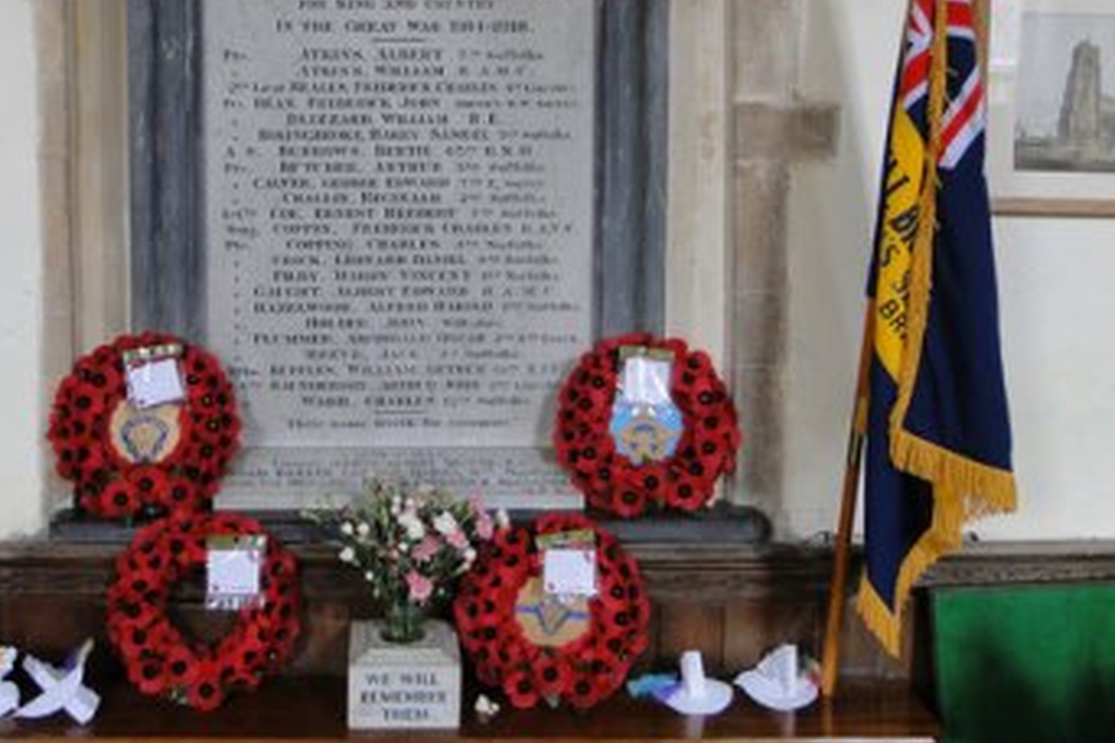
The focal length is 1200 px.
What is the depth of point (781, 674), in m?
2.363
